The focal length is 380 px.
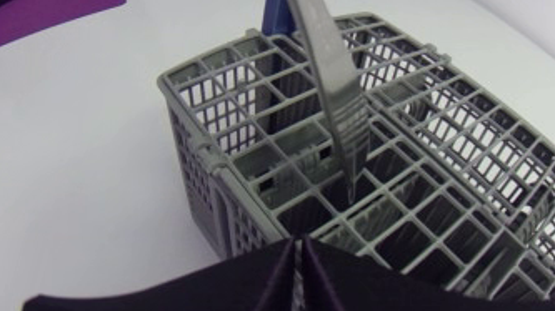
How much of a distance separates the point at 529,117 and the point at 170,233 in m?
0.393

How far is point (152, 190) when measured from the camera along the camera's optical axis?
0.904 feet

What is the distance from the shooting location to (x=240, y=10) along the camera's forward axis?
1.541ft

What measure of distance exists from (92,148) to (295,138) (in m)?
0.224

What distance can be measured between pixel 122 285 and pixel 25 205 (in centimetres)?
11.5

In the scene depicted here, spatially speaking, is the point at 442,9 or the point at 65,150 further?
the point at 442,9

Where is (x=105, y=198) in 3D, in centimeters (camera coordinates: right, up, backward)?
(-13.1, -3.3, -26.7)

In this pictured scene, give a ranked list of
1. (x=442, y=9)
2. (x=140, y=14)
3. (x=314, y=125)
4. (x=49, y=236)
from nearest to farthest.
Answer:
(x=314, y=125) → (x=49, y=236) → (x=140, y=14) → (x=442, y=9)

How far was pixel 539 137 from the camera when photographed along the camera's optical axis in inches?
6.19

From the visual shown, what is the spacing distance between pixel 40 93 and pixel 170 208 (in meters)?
0.218

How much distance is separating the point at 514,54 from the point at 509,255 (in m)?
0.471

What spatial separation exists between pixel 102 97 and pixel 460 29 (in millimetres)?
487

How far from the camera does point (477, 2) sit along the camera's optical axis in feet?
1.949

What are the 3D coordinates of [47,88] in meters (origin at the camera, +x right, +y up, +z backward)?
(-0.248, 0.069, -0.349)

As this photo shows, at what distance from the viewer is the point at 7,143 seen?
295mm

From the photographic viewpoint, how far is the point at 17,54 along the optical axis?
395 mm

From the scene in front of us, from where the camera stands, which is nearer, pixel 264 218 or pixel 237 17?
pixel 264 218

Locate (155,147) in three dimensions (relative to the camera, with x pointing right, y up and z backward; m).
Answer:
(-0.101, 0.007, -0.305)

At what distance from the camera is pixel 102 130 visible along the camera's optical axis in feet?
1.029

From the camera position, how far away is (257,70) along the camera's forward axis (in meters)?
0.180

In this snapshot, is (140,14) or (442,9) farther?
(442,9)

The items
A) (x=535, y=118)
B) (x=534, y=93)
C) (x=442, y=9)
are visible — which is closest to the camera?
(x=535, y=118)

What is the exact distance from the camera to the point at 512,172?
0.144 meters
